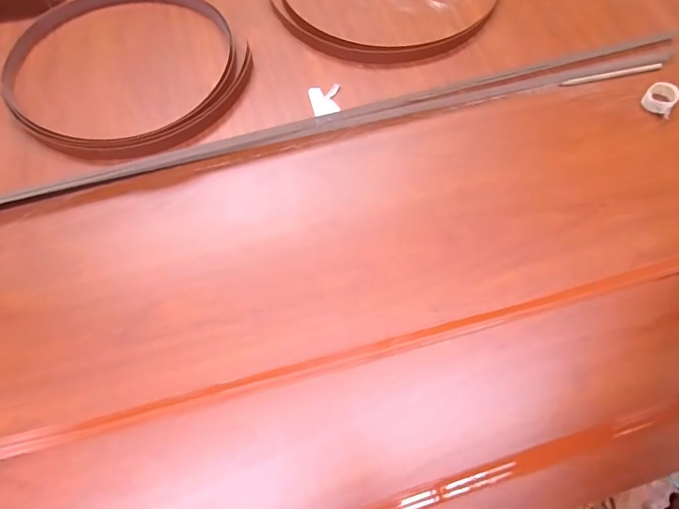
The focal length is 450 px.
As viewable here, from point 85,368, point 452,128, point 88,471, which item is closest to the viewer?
point 88,471

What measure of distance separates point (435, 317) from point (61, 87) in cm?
58.4

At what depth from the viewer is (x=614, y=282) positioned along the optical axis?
0.520 meters

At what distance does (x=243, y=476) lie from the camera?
45.6 centimetres

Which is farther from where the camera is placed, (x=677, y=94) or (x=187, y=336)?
(x=677, y=94)

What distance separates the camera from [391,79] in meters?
0.620

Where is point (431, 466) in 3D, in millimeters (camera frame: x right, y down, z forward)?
(92, 210, 453)

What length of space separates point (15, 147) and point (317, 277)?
41.8 centimetres

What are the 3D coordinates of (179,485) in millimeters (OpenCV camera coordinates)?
(-156, 224, 449)

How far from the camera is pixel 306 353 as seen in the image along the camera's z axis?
1.630 feet

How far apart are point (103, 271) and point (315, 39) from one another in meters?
0.438

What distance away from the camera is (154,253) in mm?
539

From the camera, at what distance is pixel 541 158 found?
59.3 cm

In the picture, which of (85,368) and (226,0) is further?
(226,0)

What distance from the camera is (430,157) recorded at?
604 millimetres

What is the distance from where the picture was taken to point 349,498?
1.474ft

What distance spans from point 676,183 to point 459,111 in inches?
12.16

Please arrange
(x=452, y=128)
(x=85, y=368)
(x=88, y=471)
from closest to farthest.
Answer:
(x=88, y=471) < (x=85, y=368) < (x=452, y=128)

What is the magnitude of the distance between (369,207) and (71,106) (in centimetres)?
42.0

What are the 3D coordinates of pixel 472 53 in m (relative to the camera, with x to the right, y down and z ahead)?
(0.197, -0.299, 0.643)

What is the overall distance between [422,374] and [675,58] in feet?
2.181

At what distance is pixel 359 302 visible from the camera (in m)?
0.521
